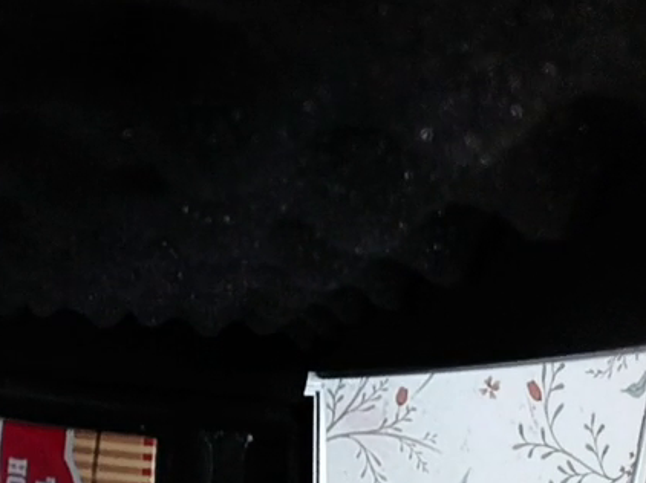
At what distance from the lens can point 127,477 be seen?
152 mm

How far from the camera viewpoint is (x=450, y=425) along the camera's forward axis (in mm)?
213

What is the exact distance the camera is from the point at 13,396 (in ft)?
0.467

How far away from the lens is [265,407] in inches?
6.42

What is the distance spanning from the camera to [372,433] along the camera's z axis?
20.4 cm

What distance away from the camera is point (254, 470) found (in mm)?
181

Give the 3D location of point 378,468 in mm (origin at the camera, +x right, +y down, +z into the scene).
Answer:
(23, 92, 198)

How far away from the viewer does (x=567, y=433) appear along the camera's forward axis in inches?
8.81

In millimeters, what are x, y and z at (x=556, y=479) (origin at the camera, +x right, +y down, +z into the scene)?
(111, 111, 212)

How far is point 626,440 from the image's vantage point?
230mm

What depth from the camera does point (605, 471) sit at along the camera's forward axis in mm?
220

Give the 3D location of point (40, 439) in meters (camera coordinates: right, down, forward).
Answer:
(-0.095, 0.066, 0.149)
